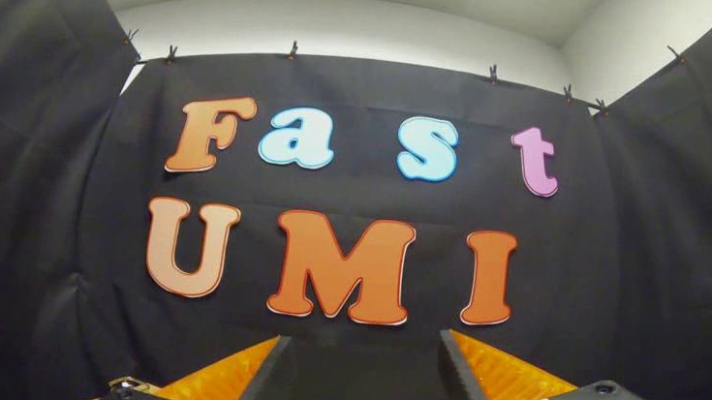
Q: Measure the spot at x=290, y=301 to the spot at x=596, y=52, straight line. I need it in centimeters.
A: 293.5 cm
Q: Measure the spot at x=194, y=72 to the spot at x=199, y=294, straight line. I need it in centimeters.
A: 107.8 cm
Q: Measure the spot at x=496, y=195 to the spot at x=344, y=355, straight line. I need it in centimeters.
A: 68.0 cm
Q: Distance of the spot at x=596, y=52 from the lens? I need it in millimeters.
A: 1691 mm
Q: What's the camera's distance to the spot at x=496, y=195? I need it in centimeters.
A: 87.8 cm
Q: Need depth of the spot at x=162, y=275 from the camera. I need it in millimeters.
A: 707 mm
